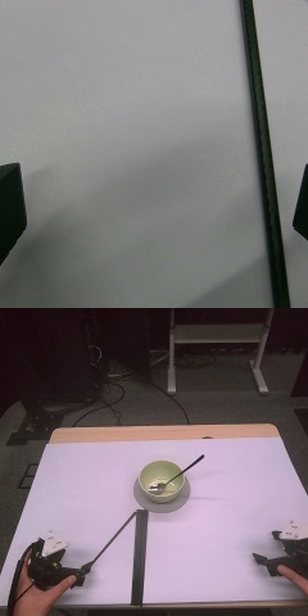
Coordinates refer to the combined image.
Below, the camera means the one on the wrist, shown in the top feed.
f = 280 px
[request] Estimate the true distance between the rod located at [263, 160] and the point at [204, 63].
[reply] 55 mm.
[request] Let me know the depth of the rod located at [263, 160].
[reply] 119 mm.
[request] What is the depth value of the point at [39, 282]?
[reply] 100 mm.
